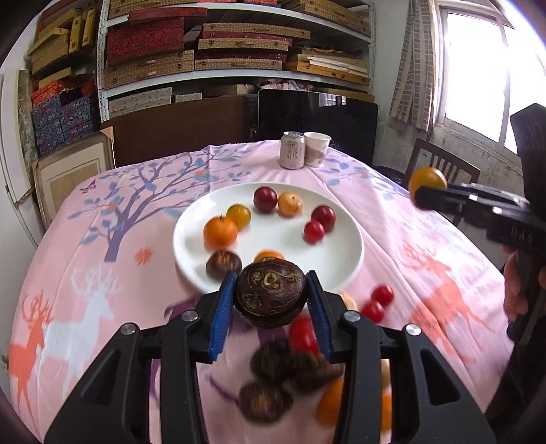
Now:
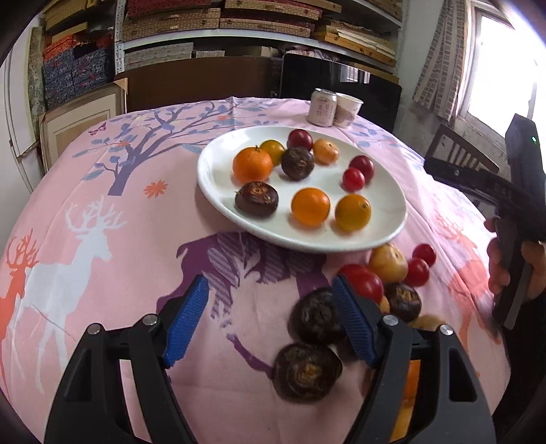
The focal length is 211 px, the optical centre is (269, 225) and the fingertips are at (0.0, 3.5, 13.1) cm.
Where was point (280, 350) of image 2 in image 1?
[242, 387]
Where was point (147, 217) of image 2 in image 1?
[139, 282]
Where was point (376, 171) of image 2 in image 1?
[338, 216]
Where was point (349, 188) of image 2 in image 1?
[310, 240]
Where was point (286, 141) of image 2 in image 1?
[253, 199]
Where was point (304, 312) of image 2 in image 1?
[259, 358]
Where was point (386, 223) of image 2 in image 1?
[342, 270]
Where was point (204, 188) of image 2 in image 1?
[177, 260]
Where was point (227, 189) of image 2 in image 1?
[200, 255]
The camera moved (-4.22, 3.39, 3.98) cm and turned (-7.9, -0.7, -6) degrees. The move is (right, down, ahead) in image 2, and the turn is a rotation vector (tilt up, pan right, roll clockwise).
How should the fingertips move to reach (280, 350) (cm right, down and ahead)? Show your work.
Match in image 1: (242, 387)
Lens distortion: too large to triangulate
Depth ≈ 11.8 cm
Right of the camera ≈ 0.7 cm
Down from the camera ≈ 8.1 cm
Offset = (right, down, depth) − fingertips = (0.7, 8.1, 11.8) − (0.0, 3.5, 13.1) = (0.7, 4.6, -1.3) cm
Would closing now pinch that exact spot? no
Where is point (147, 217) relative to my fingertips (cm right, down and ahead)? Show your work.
Match in image 1: (139, 282)
Lens distortion: too large to triangulate
Depth ≈ 19.8 cm
Right of the camera ≈ -13.1 cm
Down from the camera ≈ -0.8 cm
Offset = (right, down, depth) − fingertips = (-13.1, -0.8, 19.8) − (0.0, 3.5, 13.1) = (-13.1, -4.3, 6.7) cm
Would closing now pinch that exact spot? no
